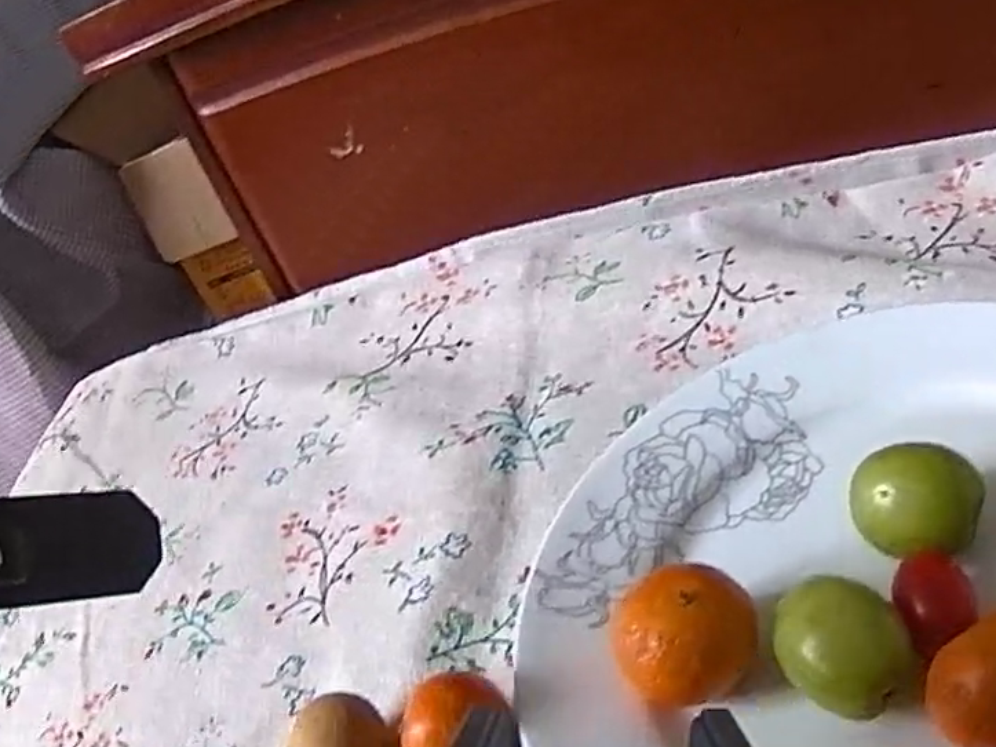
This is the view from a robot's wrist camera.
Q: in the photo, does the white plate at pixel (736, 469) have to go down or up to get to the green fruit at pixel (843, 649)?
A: down
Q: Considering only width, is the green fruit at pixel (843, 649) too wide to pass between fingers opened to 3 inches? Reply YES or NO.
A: NO.
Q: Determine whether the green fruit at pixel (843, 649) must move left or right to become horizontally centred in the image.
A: left
